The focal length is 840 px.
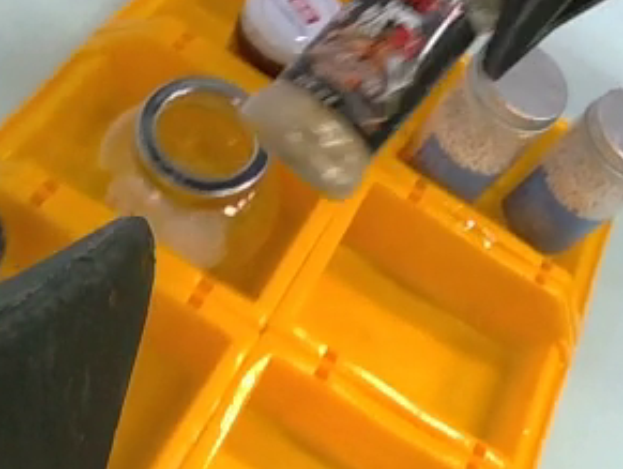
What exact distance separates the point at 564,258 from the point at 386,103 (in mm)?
335

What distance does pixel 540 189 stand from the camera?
502 millimetres

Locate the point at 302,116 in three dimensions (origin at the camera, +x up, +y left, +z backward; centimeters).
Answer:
(3.2, 0.2, -22.5)

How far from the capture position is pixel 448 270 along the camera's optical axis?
509 millimetres

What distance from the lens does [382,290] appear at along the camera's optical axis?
1.758 feet

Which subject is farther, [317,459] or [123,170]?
[317,459]

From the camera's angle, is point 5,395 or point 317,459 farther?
point 317,459

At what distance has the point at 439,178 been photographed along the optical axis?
494 millimetres

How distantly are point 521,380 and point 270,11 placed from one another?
0.269 m

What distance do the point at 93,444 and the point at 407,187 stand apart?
36.6cm

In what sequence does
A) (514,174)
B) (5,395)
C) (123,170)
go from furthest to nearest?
(514,174)
(123,170)
(5,395)

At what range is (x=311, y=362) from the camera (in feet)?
1.372

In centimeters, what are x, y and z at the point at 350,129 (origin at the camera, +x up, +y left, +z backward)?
(2.9, -1.1, -22.9)

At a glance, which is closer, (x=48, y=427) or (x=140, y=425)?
(x=48, y=427)

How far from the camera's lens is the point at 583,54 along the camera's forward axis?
0.702 meters

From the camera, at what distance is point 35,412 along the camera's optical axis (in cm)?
11.0

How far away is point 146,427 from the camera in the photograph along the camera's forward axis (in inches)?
17.87

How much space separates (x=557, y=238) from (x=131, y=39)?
0.924ft

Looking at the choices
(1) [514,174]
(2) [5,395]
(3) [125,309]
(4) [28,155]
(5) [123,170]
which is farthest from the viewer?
(1) [514,174]

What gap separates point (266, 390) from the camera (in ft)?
1.472

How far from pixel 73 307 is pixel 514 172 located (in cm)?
45.4

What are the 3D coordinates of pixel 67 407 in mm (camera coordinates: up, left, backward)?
(-23, 32, -119)

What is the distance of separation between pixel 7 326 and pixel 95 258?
28 mm
